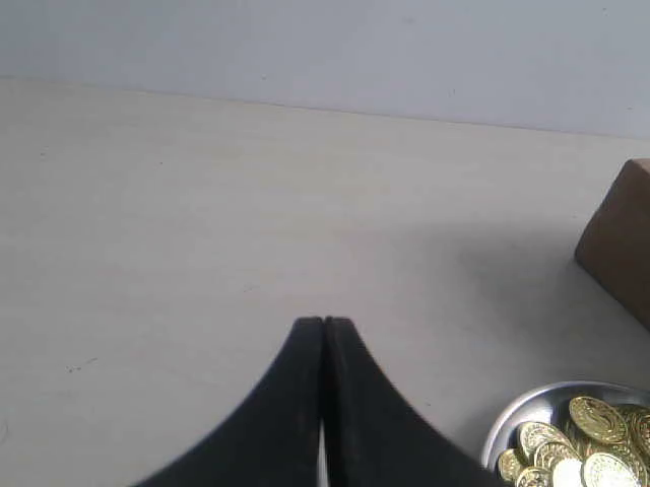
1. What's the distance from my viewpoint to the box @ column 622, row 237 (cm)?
It's about 40.2 cm away.
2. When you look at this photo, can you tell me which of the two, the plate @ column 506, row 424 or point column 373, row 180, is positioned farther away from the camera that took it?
Point column 373, row 180 is further.
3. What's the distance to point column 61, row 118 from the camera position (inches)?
It's roughly 21.9 in from the lens.
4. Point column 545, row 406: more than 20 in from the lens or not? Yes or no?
no
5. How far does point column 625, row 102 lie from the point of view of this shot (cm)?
Point column 625, row 102 sits about 67.4 cm away.
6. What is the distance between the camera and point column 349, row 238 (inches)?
It's roughly 17.2 in from the lens.
